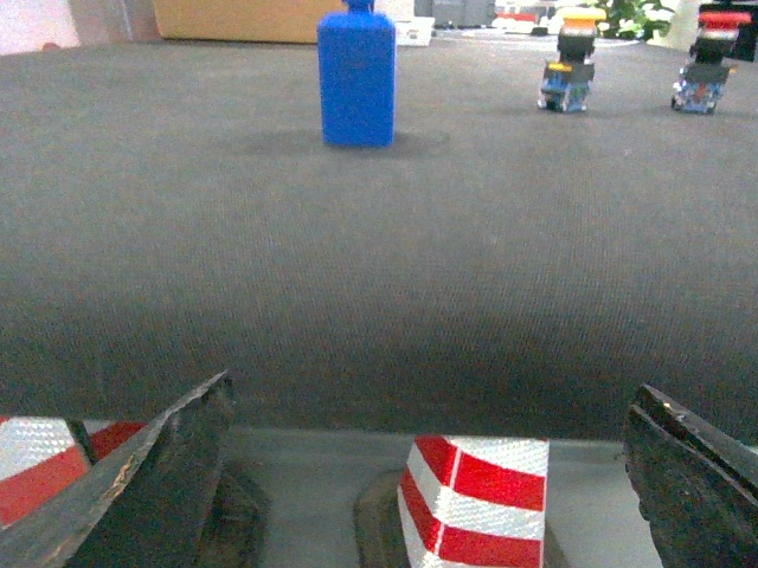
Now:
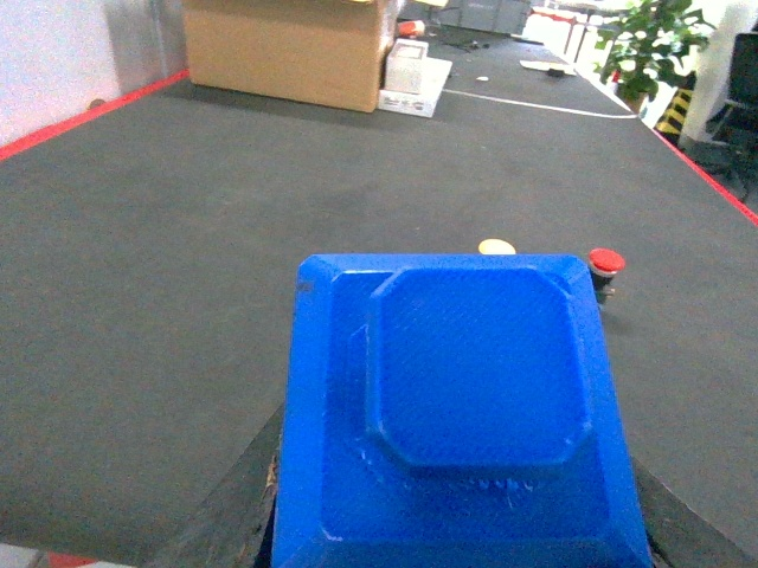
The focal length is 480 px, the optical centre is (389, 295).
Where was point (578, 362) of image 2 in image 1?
moved
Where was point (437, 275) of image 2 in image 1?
moved
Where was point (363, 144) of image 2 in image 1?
hidden
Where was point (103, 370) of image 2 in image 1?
[48, 158]
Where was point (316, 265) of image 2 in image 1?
moved
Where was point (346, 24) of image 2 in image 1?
out of view
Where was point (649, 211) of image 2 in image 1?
hidden
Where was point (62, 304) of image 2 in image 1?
out of view
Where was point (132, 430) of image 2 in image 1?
[92, 194]
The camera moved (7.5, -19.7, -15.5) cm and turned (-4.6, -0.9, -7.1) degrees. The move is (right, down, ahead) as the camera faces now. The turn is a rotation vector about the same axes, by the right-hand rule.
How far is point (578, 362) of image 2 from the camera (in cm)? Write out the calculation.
Same point in image 1: it moved, so can't triangulate
Depth ~ 6.6 cm
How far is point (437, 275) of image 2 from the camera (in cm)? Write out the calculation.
Same point in image 1: it moved, so can't triangulate
Depth ~ 6.8 cm
